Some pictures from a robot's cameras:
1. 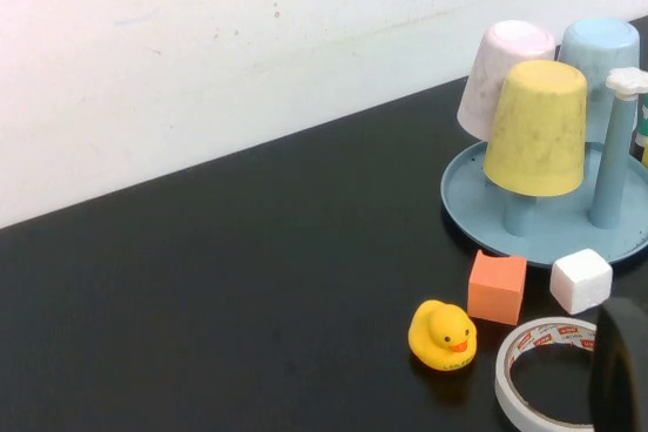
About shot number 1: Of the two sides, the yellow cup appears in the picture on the right.
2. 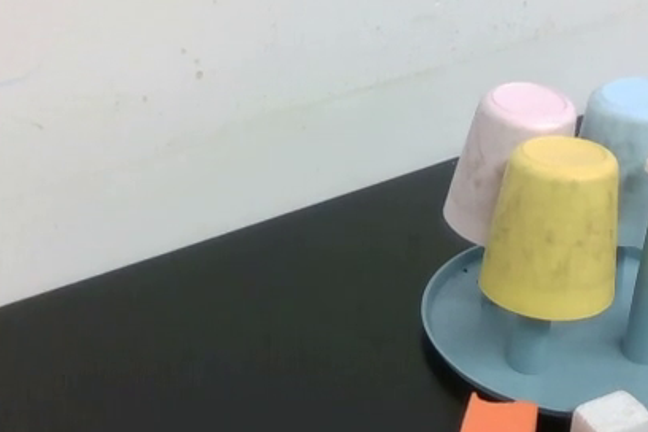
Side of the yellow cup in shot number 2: right.
